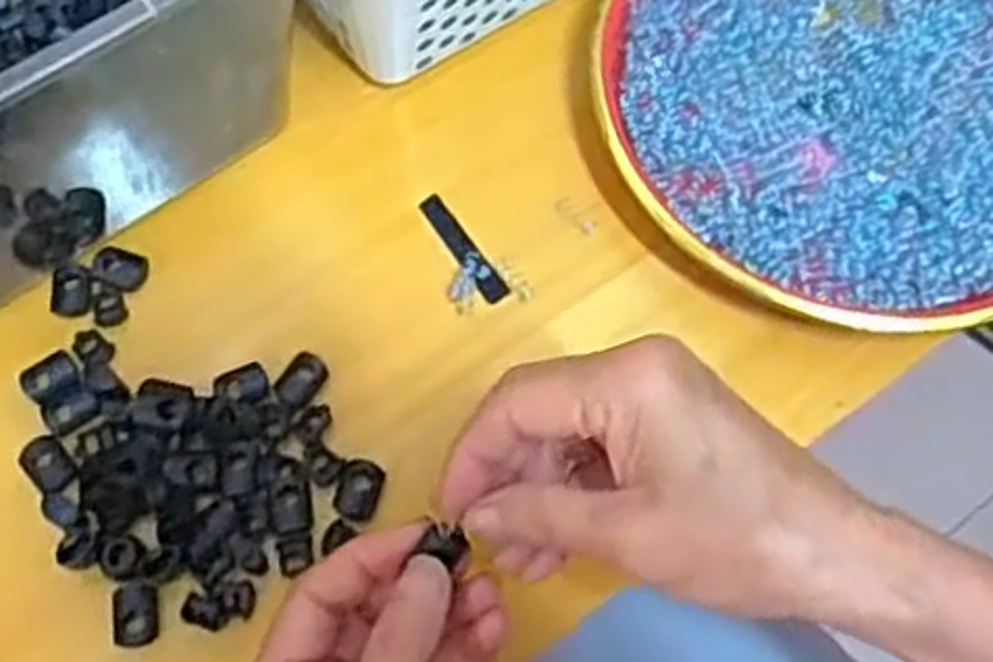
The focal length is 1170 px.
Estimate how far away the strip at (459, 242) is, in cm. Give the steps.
Edge pixels: (423, 200), (502, 300)
Real size ≈ 5.2 cm
Apparent size = √((502 - 423)² + (300 - 200)²) = 127 px
Depth = focal length · real size / apparent size = 1170 · 5.2 / 127 = 47.9 cm
